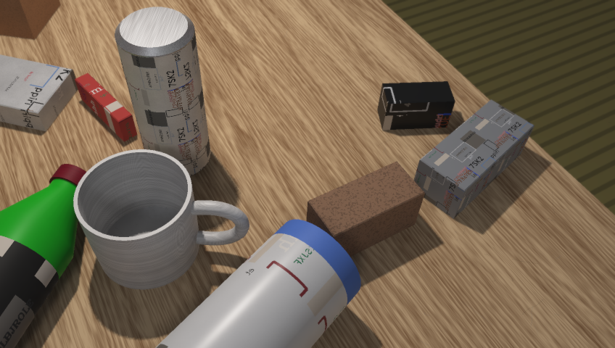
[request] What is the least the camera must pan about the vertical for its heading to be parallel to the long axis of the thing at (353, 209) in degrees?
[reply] 56
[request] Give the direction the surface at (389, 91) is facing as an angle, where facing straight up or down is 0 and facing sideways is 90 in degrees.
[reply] 1
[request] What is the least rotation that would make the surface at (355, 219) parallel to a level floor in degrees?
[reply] 0
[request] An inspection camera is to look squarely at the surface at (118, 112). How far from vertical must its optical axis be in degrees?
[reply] 0
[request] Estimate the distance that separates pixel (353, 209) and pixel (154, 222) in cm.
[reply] 16
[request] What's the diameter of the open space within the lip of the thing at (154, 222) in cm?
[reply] 7
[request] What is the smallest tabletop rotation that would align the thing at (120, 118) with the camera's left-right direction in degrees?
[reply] 46
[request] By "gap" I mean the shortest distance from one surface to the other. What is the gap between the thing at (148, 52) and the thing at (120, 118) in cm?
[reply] 2
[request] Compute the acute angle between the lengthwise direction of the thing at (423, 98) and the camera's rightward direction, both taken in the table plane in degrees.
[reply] 6
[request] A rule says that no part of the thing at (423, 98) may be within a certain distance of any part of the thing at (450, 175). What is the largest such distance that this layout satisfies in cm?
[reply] 2
